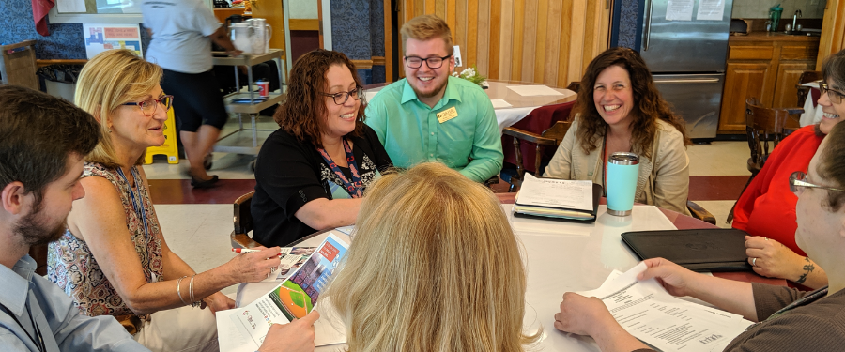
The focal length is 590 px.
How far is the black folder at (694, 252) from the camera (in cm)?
158.0
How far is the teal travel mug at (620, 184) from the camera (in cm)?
180.0
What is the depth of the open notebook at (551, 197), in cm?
186.9
